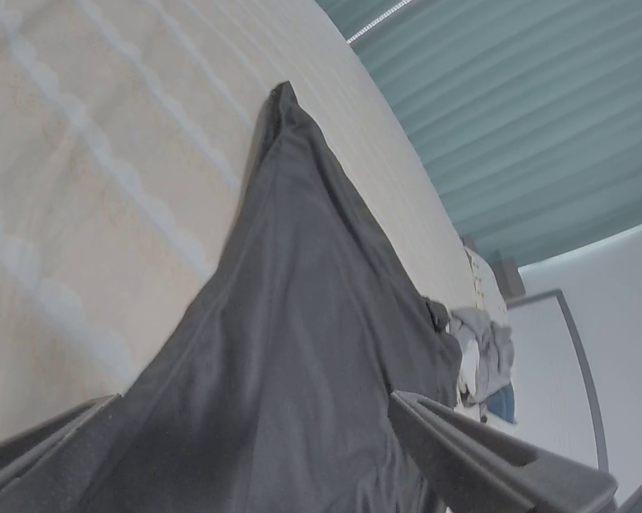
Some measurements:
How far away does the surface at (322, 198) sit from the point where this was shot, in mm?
approx. 309 millimeters
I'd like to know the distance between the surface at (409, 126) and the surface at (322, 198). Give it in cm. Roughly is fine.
approx. 145 centimeters
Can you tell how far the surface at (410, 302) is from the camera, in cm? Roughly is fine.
approx. 43 centimeters
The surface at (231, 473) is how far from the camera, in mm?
approx. 131 millimeters
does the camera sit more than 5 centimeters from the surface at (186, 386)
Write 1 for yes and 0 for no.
1
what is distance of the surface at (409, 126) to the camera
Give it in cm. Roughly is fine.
approx. 151 centimeters
